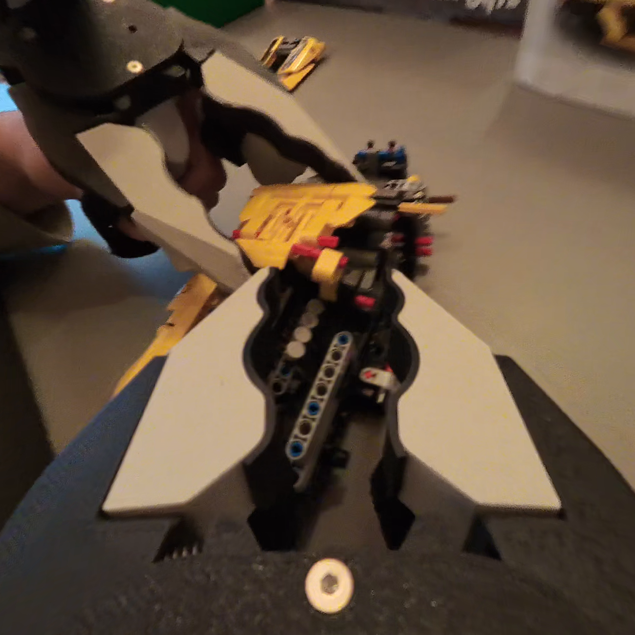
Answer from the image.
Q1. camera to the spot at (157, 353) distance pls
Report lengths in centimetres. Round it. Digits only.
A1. 18

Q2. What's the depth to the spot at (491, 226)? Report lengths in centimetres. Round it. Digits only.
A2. 24

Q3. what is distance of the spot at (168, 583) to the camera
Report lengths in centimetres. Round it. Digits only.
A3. 5

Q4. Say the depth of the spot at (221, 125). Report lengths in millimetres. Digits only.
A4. 201

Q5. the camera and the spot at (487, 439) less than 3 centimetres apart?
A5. no

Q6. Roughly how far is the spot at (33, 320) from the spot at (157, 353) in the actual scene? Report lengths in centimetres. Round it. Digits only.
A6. 18

